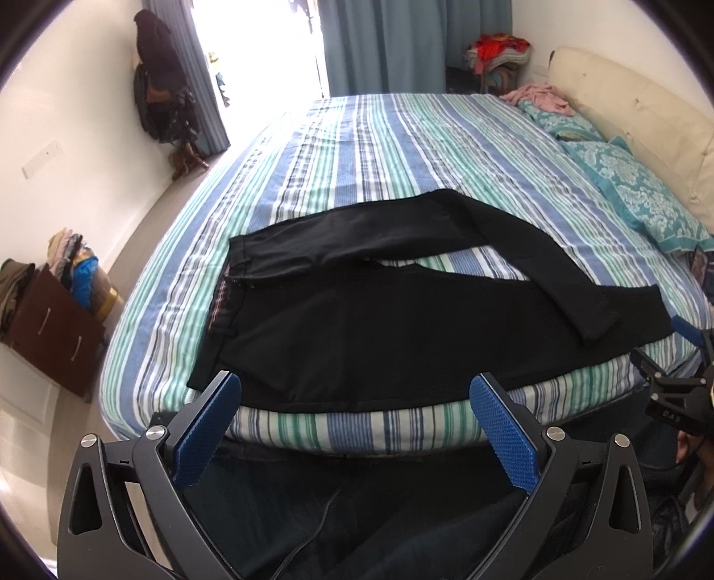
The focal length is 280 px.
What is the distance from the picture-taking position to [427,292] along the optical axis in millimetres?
404

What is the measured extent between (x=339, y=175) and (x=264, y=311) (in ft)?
1.530

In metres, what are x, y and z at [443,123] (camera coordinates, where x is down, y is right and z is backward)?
(-0.738, 0.388, -0.973)

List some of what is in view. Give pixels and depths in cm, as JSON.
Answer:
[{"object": "striped bed", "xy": [401, 147], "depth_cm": 80.3}]

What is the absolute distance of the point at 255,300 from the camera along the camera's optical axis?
0.430 m

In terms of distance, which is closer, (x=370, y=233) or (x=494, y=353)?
(x=494, y=353)

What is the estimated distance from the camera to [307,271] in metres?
0.441

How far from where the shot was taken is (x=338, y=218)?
21.99 inches

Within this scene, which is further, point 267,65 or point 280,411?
point 267,65

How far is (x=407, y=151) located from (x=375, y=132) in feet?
0.748

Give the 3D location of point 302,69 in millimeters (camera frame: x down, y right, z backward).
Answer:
(-2352, -534, -2113)

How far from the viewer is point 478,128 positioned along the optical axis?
940 mm

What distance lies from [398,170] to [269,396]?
643mm

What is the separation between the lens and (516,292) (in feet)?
1.287

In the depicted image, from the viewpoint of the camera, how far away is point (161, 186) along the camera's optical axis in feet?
6.297

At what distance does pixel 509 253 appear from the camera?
456 mm

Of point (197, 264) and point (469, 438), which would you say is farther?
point (197, 264)

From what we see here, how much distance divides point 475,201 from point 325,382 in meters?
0.473
